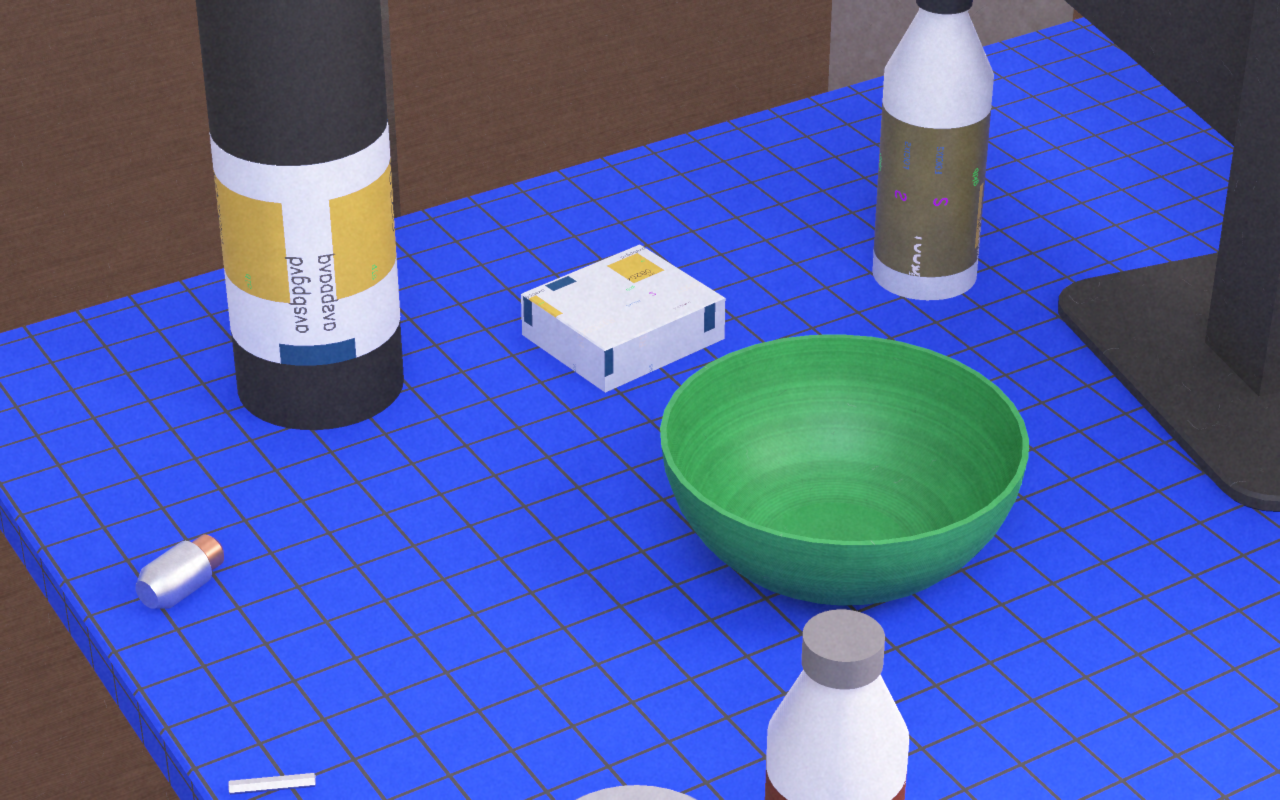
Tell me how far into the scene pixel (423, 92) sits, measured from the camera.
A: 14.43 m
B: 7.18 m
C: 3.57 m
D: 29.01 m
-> C
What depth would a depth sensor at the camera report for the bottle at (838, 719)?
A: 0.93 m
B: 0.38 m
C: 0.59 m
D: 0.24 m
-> A
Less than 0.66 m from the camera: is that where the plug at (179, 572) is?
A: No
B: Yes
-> A
